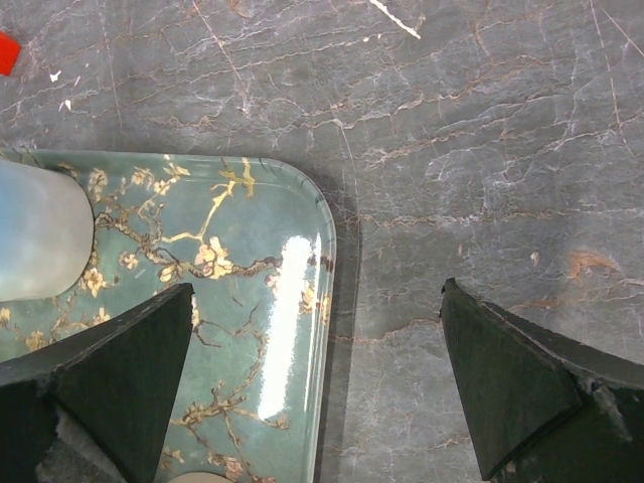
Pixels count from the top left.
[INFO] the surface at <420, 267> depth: 22 cm
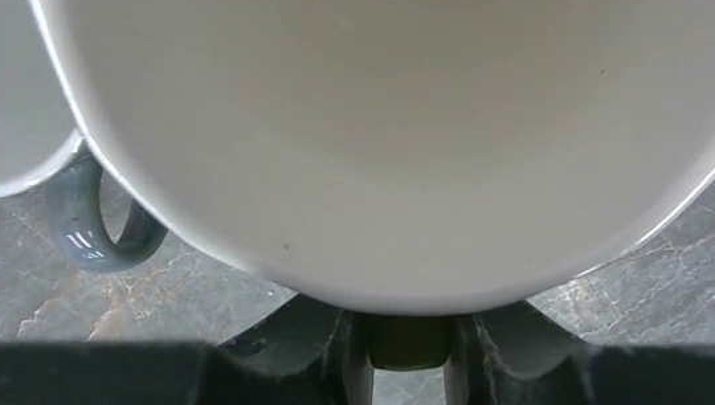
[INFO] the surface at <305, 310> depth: 9 cm
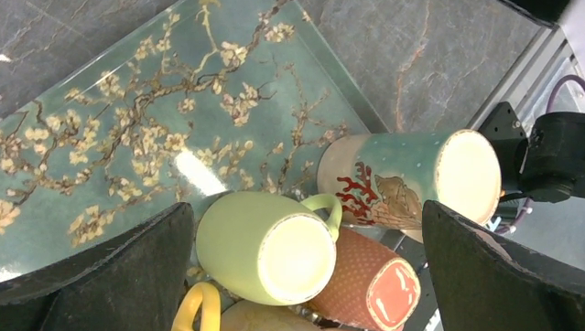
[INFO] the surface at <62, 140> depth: 29 cm
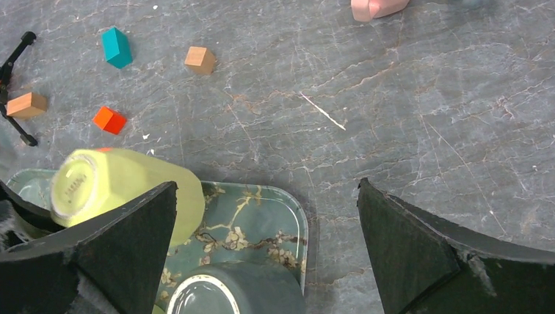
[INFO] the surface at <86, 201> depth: 22 cm
